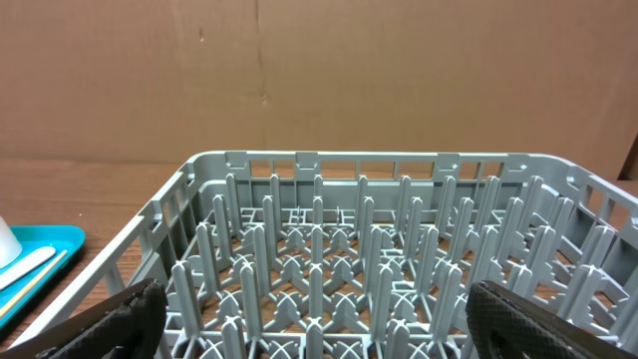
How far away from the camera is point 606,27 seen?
0.499 meters

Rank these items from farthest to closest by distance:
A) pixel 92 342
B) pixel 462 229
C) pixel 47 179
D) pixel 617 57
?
pixel 47 179
pixel 617 57
pixel 462 229
pixel 92 342

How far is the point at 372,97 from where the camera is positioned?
57.1 centimetres

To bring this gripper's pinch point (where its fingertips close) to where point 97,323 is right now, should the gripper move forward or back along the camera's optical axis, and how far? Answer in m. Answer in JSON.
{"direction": "back", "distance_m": 0.028}

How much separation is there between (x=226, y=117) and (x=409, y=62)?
0.339m

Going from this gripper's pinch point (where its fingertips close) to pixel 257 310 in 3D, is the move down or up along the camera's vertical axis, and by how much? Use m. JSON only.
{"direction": "down", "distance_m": 0.071}

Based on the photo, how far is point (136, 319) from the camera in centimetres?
8.0

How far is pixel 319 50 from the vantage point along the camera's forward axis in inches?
21.35

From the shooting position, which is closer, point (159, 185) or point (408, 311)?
point (408, 311)

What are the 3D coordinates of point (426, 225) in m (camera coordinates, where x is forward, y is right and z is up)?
(0.444, 0.151, -0.065)

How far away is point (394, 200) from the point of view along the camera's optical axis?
442 mm

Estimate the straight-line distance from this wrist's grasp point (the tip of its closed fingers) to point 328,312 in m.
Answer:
0.244

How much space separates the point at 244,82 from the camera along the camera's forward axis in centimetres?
57.4

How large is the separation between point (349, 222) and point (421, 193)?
0.344ft

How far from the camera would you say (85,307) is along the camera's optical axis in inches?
12.84

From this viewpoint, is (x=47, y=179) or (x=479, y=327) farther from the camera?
(x=47, y=179)

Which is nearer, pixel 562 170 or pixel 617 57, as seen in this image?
pixel 562 170

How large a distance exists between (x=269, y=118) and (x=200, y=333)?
0.408m

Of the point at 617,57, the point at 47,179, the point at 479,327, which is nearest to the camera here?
the point at 479,327

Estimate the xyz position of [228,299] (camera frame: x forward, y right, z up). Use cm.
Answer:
(31.2, -8.4, -11.7)

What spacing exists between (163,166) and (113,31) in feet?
0.830

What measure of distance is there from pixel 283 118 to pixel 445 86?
0.290 meters

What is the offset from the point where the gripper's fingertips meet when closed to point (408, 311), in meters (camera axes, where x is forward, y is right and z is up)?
(0.205, 0.086, -0.089)

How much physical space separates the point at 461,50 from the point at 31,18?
0.730 m

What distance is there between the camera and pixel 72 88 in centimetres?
60.1

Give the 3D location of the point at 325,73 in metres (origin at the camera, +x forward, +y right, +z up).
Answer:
(0.558, 0.016, 0.181)

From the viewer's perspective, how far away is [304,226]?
16.73 inches
